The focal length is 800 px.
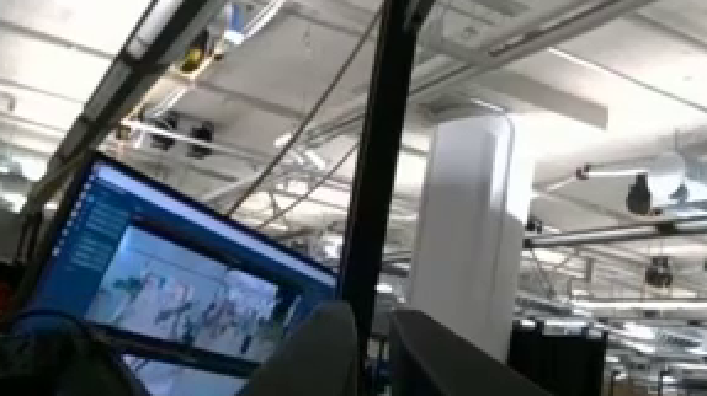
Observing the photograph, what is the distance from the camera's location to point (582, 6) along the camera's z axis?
1943 mm

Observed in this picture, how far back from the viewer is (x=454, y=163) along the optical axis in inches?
97.90

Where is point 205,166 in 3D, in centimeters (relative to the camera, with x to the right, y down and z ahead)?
(-71.5, -15.3, 380.1)

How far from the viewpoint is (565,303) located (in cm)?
434.3

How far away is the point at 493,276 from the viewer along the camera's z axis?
94.40 inches

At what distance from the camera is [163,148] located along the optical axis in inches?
149.57

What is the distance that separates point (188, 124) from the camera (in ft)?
11.880

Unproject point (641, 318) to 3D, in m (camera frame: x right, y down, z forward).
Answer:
(1.519, 0.642, 4.329)

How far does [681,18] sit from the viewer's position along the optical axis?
2152 mm

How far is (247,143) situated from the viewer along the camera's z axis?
3601 millimetres

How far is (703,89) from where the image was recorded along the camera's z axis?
2463mm
